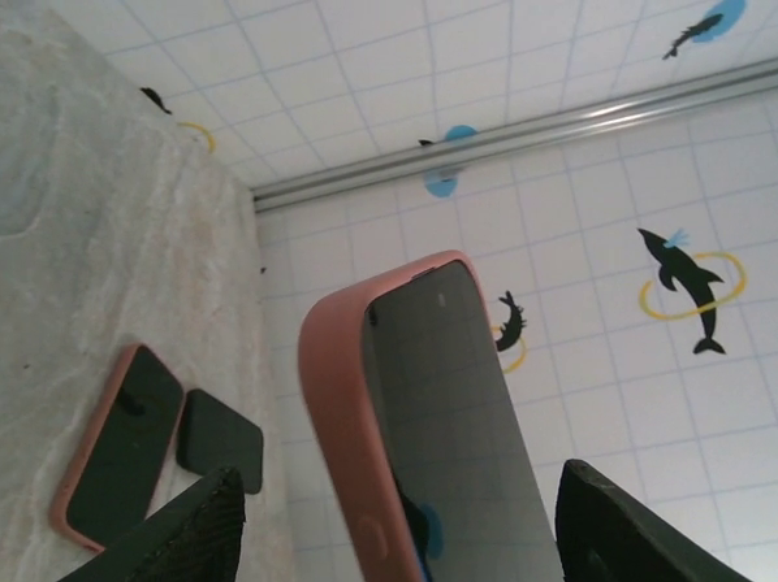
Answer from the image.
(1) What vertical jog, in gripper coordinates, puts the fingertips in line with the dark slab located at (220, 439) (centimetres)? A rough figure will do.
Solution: The up/down move of the end effector in its own frame that lines it up with the dark slab located at (220, 439) is 26 centimetres down.
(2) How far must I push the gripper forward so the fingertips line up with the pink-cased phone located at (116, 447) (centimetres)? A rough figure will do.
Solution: 20 centimetres more.
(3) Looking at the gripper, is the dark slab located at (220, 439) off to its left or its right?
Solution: The answer is left.
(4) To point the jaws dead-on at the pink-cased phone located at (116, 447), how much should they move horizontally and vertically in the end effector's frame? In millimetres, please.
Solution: To center the pink-cased phone located at (116, 447) on the tool axis, the gripper moves 195 millimetres left and 171 millimetres down.
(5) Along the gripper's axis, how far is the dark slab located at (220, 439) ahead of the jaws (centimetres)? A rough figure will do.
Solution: Roughly 31 centimetres.
